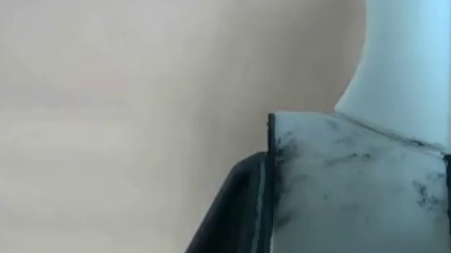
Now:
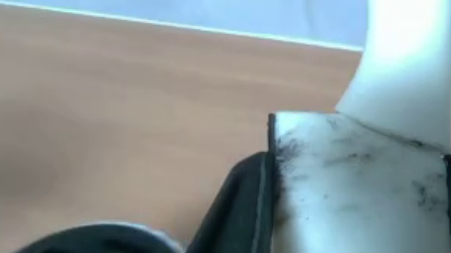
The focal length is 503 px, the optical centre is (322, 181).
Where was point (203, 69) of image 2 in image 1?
out of view
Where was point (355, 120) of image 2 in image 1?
moved
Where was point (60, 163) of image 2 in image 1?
out of view
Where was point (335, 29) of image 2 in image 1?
out of view
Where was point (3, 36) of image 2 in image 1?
out of view
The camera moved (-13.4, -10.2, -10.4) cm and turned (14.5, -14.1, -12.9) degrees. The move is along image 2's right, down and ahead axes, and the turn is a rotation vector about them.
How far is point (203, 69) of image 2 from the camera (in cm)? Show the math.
Same point in image 1: out of view, so can't triangulate
Depth by eye ≈ 69.8 cm
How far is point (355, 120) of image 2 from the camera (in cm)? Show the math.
Same point in image 1: it moved, so can't triangulate
Depth by eye ≈ 16.3 cm
